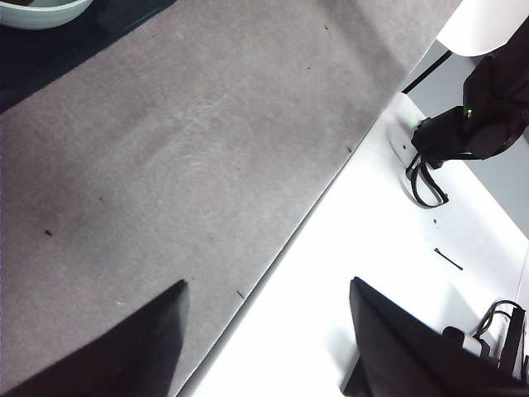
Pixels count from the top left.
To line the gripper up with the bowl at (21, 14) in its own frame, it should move 17.2 centimetres to the left and 10.0 centimetres up.
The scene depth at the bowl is 25.6 centimetres.
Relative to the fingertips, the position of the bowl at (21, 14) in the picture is higher.
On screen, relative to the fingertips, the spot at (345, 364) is lower.
